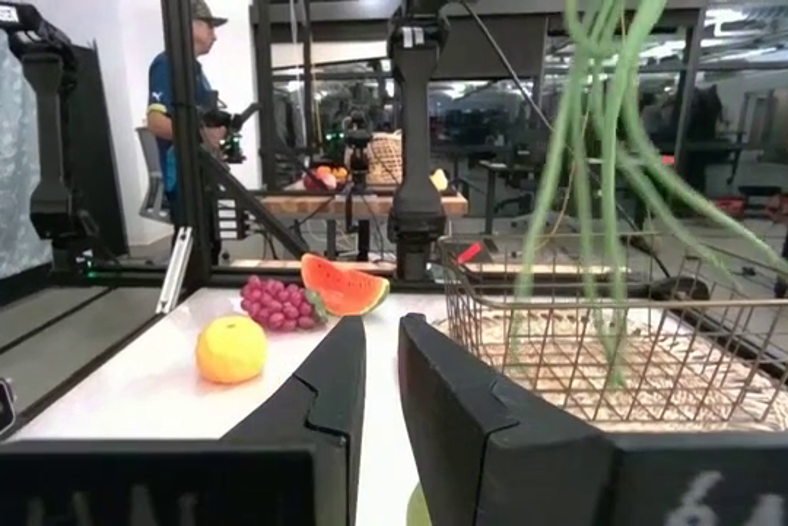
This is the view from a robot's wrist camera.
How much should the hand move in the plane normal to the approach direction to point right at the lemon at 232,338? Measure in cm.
12.6 left, 18.8 down

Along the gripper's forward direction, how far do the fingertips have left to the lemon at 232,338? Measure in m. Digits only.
0.327

